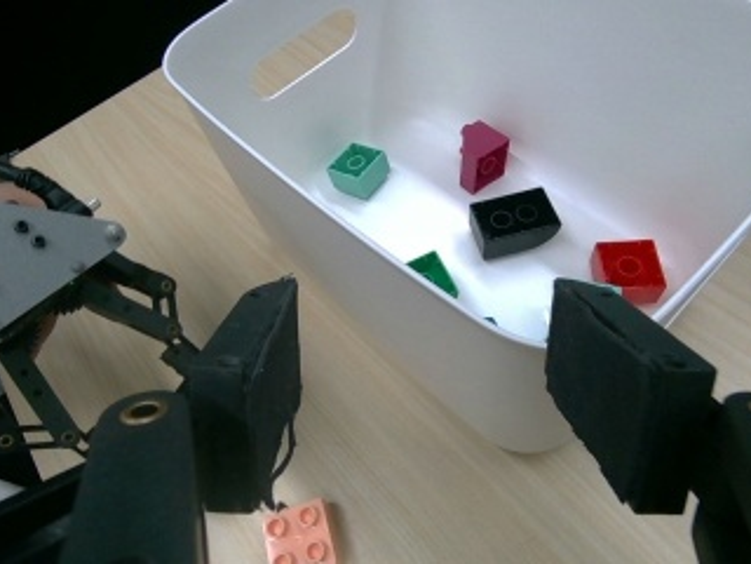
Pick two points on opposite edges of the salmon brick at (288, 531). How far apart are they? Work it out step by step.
True size ≈ 3.4 cm
Edge pixels: (264, 531), (332, 531)
Size in the image = 332 - 264 = 68 px
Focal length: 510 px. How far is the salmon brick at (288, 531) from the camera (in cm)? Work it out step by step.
Depth = focal length · true size / size in the image = 510 · 3.4 / 68 = 25.5 cm
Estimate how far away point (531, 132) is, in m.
0.34
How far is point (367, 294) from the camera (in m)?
0.23
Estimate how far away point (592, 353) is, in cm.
8.4
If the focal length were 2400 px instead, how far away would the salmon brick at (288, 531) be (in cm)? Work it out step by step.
Depth = focal length · true size / size in the image = 2400 · 3.4 / 68 = 120.0 cm
